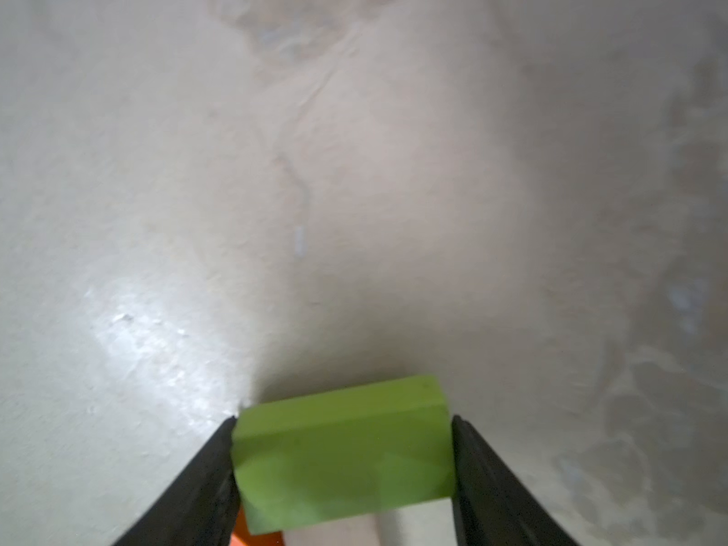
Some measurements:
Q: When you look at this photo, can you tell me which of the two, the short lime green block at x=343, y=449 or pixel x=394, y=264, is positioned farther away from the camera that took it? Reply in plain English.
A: Of the pair the short lime green block at x=343, y=449 and pixel x=394, y=264, the one farther out is pixel x=394, y=264.
